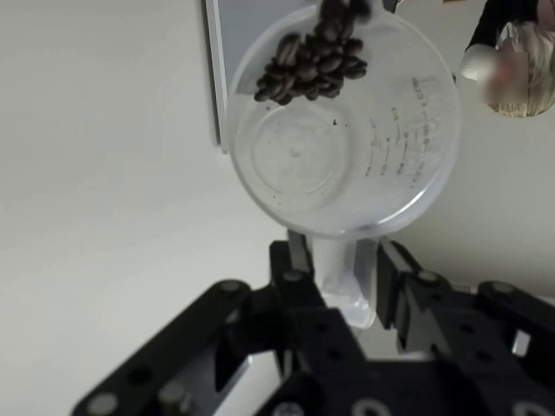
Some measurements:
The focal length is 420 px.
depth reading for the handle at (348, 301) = 17 cm
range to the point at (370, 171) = 18 cm
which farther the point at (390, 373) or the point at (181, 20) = the point at (181, 20)
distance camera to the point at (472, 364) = 9 cm
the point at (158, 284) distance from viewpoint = 113 cm
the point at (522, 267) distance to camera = 274 cm
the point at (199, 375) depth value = 9 cm
